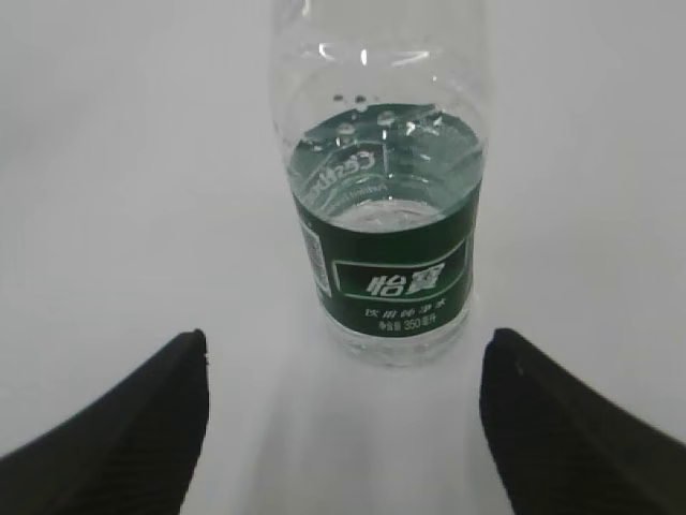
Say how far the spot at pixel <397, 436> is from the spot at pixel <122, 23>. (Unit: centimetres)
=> 41.0
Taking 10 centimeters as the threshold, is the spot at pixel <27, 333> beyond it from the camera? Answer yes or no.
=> yes
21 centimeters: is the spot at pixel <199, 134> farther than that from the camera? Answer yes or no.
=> yes
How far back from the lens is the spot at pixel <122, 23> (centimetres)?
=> 44.0
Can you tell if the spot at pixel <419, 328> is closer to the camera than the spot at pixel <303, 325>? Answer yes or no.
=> yes
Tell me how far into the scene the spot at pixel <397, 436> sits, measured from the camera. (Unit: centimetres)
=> 18.2
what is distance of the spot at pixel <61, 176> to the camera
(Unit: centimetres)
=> 30.2
